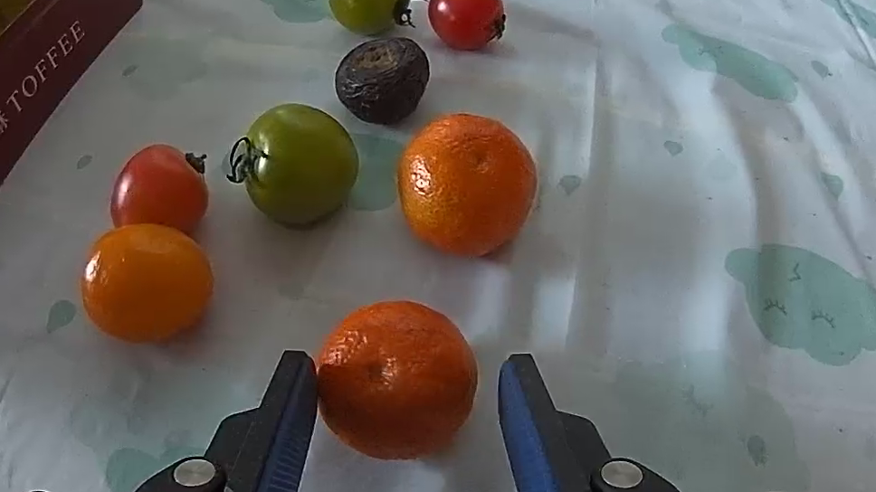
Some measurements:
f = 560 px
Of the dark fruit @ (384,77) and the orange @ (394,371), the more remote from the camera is the dark fruit.
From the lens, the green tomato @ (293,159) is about 16 cm away.
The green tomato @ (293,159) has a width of 4 cm.
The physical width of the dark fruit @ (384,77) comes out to 3 cm.
